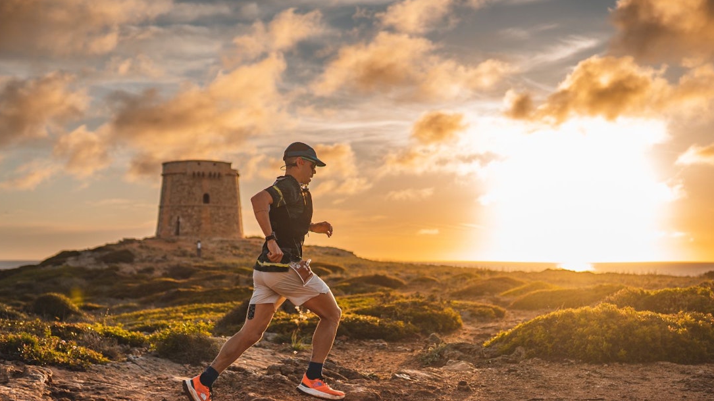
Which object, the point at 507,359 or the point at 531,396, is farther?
the point at 507,359

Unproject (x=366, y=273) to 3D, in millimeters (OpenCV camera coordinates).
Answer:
(770, 5588, 42046)

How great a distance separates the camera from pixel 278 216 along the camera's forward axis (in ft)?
18.7

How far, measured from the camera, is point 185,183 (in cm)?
6825

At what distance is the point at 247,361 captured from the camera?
29.2ft

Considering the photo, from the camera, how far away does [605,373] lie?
26.9 ft

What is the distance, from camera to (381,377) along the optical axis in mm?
8245

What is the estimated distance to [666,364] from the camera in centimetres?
852

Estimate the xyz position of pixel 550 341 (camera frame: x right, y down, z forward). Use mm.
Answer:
(3378, 2468, 9516)

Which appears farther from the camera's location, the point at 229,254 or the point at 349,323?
the point at 229,254

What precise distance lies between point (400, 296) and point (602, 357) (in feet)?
44.6

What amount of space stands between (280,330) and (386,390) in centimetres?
578

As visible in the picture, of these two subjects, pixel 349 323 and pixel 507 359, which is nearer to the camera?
pixel 507 359

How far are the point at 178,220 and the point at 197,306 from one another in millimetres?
48969

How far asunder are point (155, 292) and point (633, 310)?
2417cm

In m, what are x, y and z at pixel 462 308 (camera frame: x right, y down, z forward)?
(3.40, 3.48, 17.53)

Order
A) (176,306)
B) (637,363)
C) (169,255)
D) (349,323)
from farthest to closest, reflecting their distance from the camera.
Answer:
(169,255)
(176,306)
(349,323)
(637,363)

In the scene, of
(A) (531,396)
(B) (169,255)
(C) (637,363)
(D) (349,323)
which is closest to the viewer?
(A) (531,396)

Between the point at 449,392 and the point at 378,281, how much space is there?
2231 cm

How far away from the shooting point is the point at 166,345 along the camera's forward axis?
368 inches

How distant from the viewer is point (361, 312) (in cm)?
1465

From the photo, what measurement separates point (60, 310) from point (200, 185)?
158 ft

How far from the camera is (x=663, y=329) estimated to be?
30.1 feet
